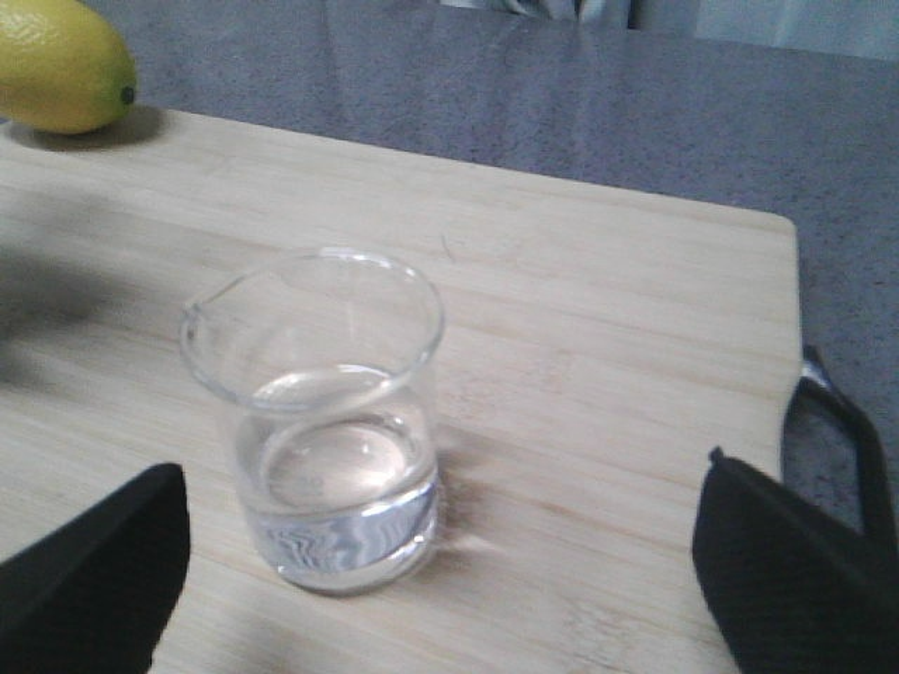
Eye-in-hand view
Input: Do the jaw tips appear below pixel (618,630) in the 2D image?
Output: no
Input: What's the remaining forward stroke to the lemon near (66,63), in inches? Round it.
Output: 9 inches
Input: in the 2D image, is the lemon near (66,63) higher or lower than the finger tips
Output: higher
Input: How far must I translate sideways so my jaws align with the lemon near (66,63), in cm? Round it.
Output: 16 centimetres to the left
